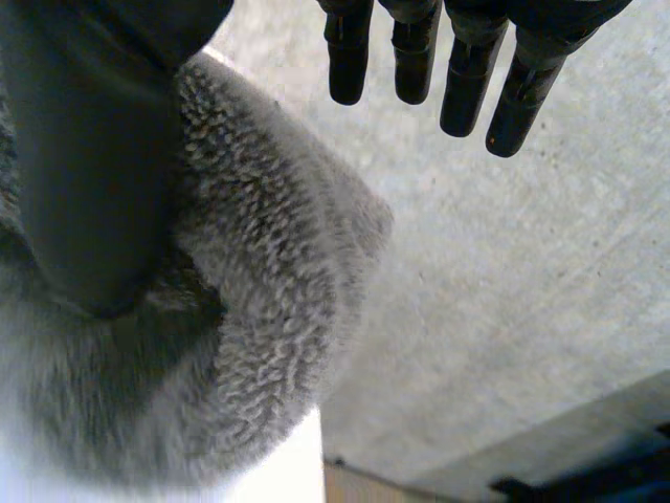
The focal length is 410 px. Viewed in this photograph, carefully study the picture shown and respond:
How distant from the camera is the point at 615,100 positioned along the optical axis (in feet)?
1.747

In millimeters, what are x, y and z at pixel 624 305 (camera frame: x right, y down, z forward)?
(534, 104, 743)

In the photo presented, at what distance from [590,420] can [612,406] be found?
0.206 feet

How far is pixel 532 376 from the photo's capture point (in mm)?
849

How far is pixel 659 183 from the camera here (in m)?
0.605

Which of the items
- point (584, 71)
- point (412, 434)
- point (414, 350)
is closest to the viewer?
point (584, 71)

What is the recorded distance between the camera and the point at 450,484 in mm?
1112

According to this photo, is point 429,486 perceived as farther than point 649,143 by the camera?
Yes

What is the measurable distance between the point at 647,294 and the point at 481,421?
438mm

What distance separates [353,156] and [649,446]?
1109 millimetres

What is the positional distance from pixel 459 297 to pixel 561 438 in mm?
581

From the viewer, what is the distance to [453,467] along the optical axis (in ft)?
3.478

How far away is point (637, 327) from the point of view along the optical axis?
77.8 cm

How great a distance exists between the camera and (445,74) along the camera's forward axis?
0.501 metres

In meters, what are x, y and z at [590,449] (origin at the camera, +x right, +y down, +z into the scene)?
(0.654, 0.506, 1.029)

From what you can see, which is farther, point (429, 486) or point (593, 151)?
point (429, 486)

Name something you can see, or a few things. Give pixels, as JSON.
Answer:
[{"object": "grey towel", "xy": [272, 314]}]

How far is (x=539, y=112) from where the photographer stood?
538 mm
